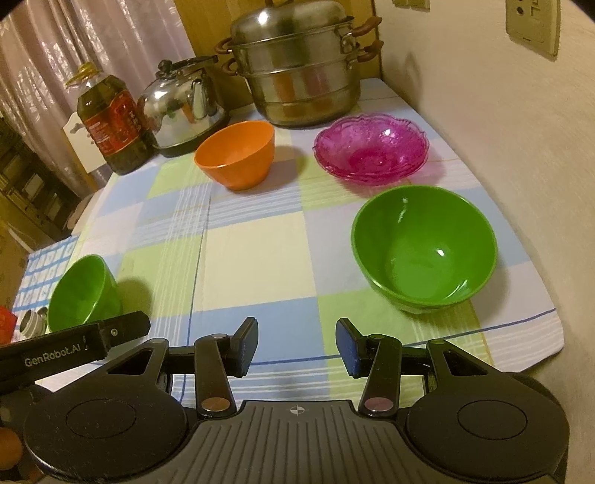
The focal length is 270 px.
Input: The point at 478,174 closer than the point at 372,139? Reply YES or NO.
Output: YES
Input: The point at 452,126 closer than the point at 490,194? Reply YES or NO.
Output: NO
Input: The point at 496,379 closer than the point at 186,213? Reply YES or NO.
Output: YES
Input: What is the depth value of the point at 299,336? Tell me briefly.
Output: Looking through the camera, the point at 299,336 is about 30.9 centimeters away.
